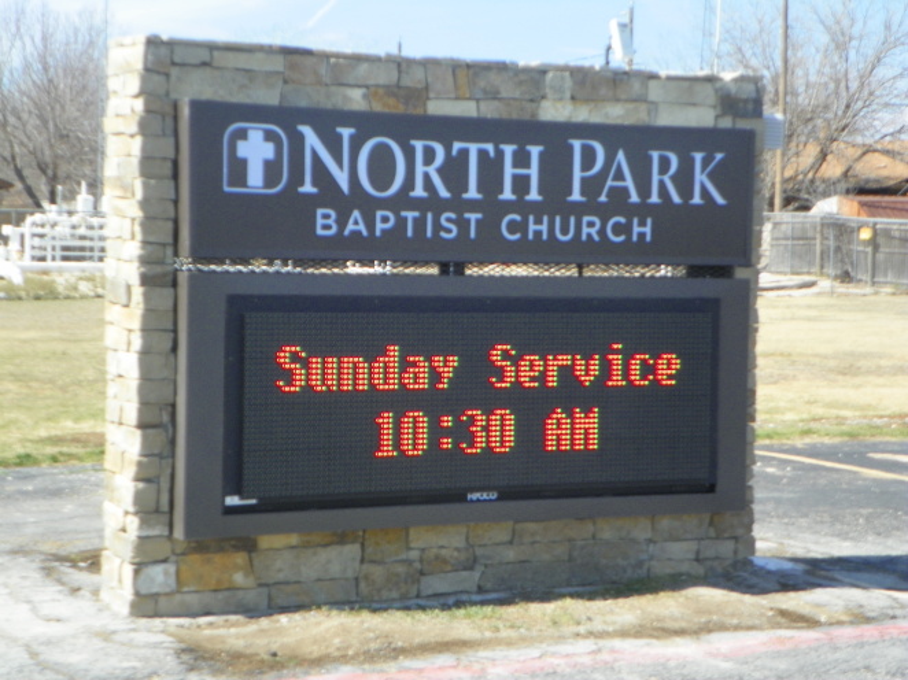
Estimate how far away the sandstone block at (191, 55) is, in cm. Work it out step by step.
Edges: (172, 53), (210, 54)
Actual size ≈ 12.9 cm
Apparent size = sqrt((210 - 172)^2 + (54 - 53)^2) = 38 px
Focal length ≈ 2040 px
Distance from the camera = focal length * actual size / apparent size = 2040 * 12.9 / 38 = 692.5 cm
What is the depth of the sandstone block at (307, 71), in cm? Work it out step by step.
Edges: (284, 67), (326, 67)
Actual size ≈ 14.5 cm
Apparent size = 326 - 284 = 42 px
Distance from the camera = focal length * actual size / apparent size = 2040 * 14.5 / 42 = 704.3 cm
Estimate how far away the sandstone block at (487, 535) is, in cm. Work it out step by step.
Edges: (467, 535), (512, 533)
Actual size ≈ 16.6 cm
Apparent size = sqrt((512 - 467)^2 + (535 - 533)^2) = 45 px
Distance from the camera = focal length * actual size / apparent size = 2040 * 16.6 / 45 = 752.5 cm
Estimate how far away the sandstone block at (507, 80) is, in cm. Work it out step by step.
Edges: (470, 81), (544, 83)
Actual size ≈ 28.1 cm
Apparent size = sqrt((544 - 470)^2 + (83 - 81)^2) = 74 px
Distance from the camera = focal length * actual size / apparent size = 2040 * 28.1 / 74 = 774.6 cm
